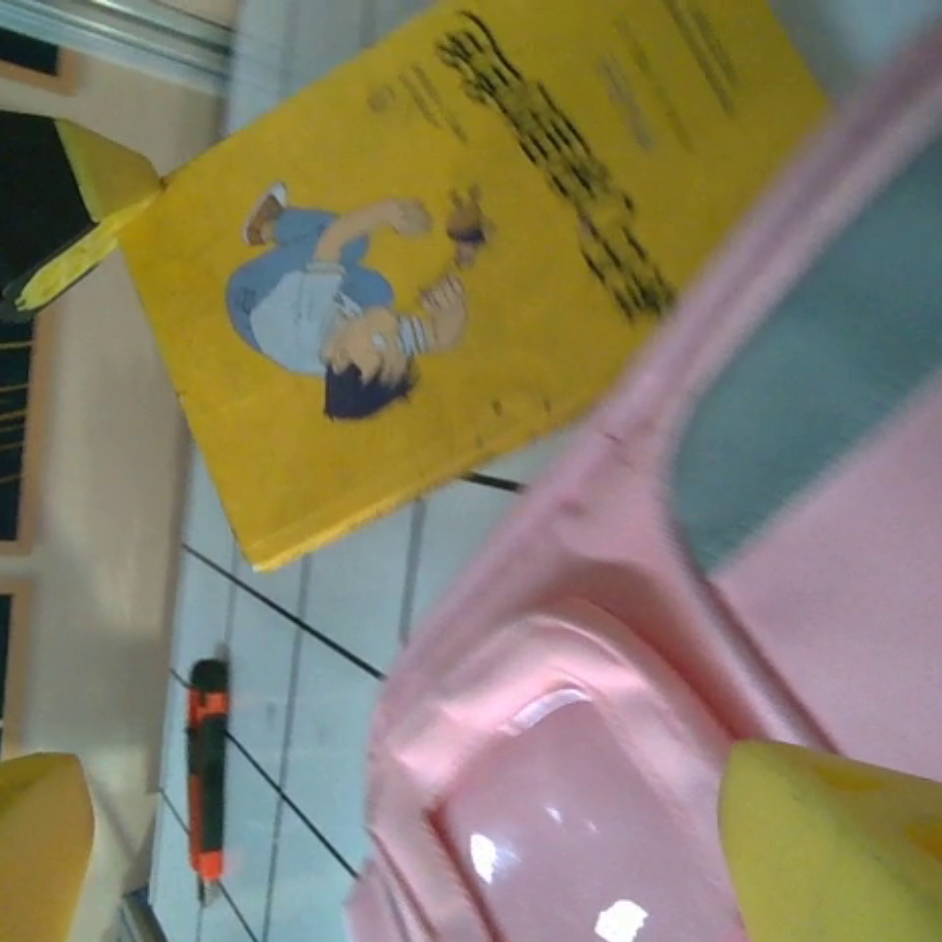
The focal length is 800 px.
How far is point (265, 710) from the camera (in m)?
0.476
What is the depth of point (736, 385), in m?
0.152
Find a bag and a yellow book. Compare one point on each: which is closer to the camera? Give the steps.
Bag: at (775, 544), depth ≈ 14.6 cm
Yellow book: at (397, 281), depth ≈ 24.9 cm
Depths: 14.6 < 24.9
Answer: bag
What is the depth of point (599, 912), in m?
0.181
